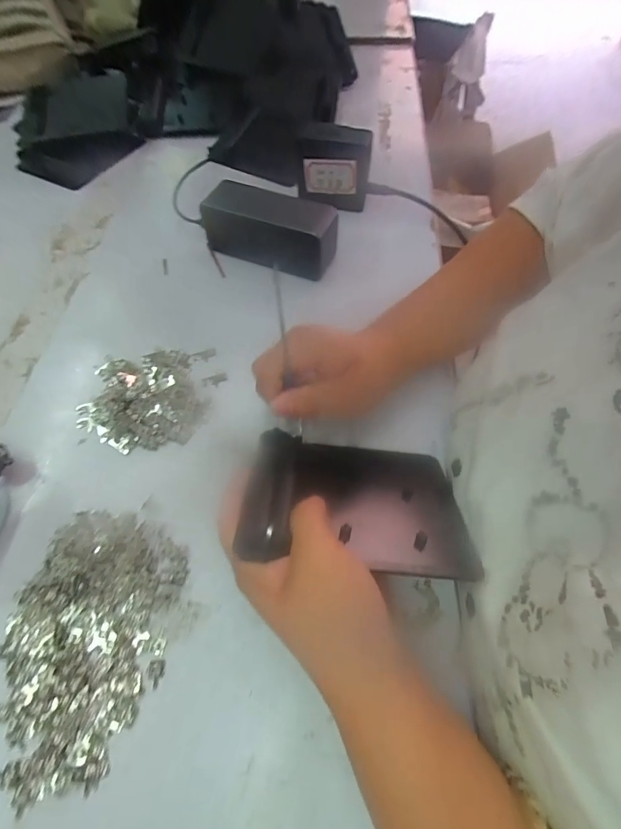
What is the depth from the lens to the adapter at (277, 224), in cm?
39.7
